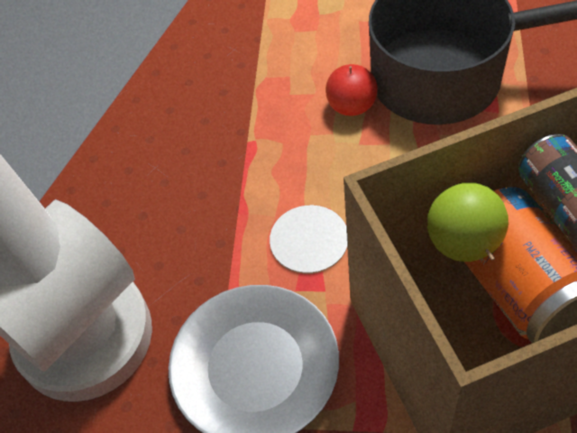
the depth at the pot at (446, 48), in cm? No need to be exact.
Answer: Roughly 101 centimeters from the viewpoint.
the depth at the plate at (253, 362), in cm? No need to be exact.
Answer: Roughly 80 centimeters from the viewpoint.
the depth at the coaster at (308, 239), in cm? No need to be exact.
Answer: Roughly 87 centimeters from the viewpoint.
the depth at the surface at (362, 173), in cm? No need to be exact.
Answer: Roughly 65 centimeters from the viewpoint.
